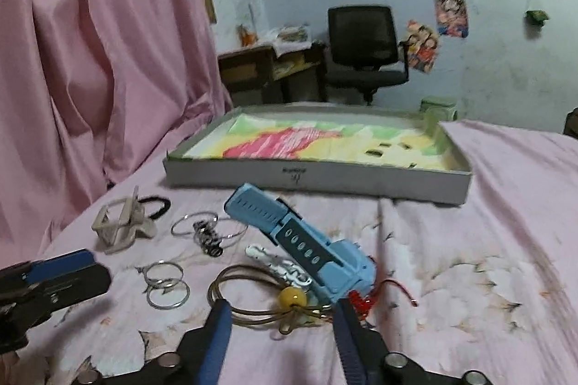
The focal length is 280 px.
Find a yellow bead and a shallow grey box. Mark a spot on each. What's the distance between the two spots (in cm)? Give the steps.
Yellow bead: at (293, 298), depth: about 16.6 cm
Shallow grey box: at (318, 180), depth: about 26.9 cm
Gap across the image: about 9.5 cm
Depth gap = 26.9 - 16.6 = 10.3 cm
Distance = sqrt(gap across the image^2 + depth gap^2) = sqrt(9.5^2 + 10.3^2) = 14.0 cm
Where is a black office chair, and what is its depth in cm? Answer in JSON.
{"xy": [364, 44], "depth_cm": 148.4}
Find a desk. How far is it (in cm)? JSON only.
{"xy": [258, 67], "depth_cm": 95.8}
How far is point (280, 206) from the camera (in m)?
0.163
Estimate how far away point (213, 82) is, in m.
0.969
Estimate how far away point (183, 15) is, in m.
0.754
